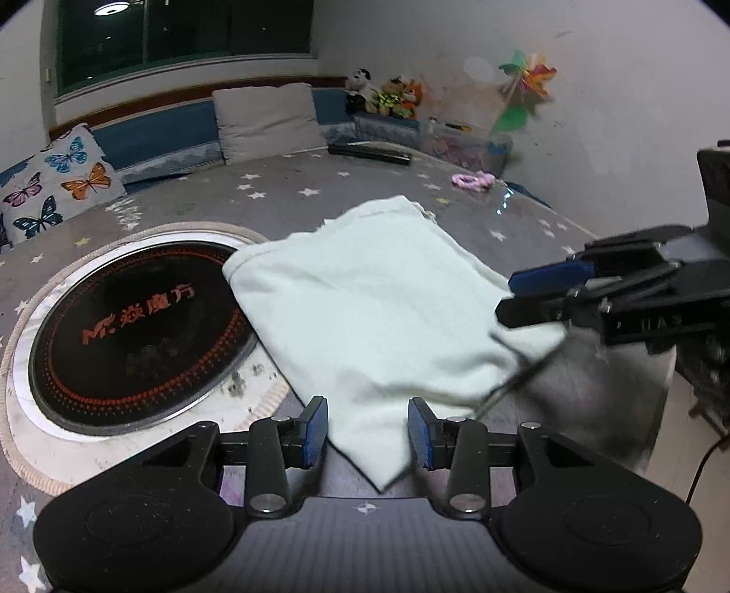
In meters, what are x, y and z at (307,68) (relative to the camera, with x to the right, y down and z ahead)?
(-0.480, -1.923, 2.358)

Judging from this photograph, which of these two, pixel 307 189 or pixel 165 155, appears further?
pixel 165 155

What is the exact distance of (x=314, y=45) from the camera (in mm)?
2313

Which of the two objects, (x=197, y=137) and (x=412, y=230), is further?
(x=197, y=137)

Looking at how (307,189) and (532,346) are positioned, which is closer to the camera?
(532,346)

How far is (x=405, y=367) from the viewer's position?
18.4 centimetres

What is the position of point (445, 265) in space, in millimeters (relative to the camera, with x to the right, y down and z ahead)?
(62, -25, 260)

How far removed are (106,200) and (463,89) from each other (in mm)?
1862

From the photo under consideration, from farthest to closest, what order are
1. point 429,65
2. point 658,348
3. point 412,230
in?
point 429,65 > point 412,230 > point 658,348

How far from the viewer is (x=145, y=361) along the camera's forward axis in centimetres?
20.2

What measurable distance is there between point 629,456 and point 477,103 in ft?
6.061

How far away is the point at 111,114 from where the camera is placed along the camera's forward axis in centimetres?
137.4

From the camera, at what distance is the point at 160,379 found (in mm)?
192

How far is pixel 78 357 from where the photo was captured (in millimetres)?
194

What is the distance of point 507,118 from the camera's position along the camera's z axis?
1323 millimetres

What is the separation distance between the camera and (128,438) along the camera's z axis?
0.152 metres

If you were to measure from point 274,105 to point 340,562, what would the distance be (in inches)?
78.32

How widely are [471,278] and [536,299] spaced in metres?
0.084

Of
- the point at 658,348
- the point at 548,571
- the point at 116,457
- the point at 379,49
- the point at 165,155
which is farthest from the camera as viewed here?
the point at 379,49

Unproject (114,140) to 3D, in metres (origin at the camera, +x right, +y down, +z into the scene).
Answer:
(-1.265, -0.816, 1.237)

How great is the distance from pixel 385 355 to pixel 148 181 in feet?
5.824

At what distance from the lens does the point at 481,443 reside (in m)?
0.083

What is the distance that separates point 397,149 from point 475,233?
16.13 inches
